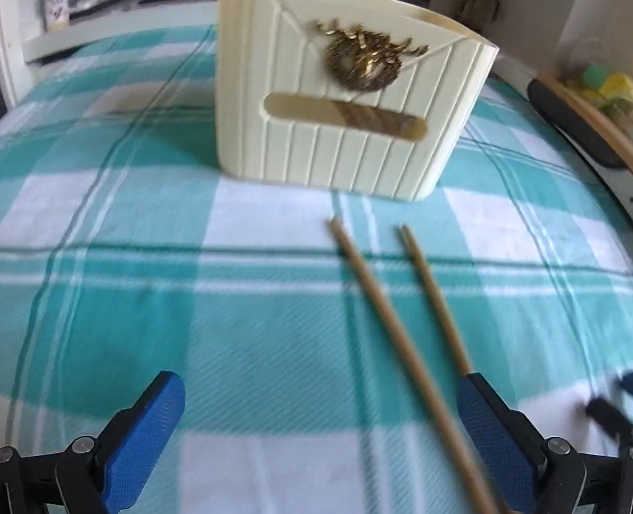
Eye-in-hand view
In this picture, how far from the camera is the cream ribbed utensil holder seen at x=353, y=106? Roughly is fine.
7in

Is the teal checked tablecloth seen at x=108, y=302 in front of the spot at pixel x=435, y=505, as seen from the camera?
nope

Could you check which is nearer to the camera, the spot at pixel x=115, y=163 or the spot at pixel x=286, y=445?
the spot at pixel x=286, y=445

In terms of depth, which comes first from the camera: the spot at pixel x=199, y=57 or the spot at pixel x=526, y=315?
the spot at pixel x=526, y=315

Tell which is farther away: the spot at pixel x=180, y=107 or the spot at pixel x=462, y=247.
the spot at pixel x=180, y=107

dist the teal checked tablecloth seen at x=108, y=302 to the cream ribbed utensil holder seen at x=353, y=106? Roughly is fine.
7in

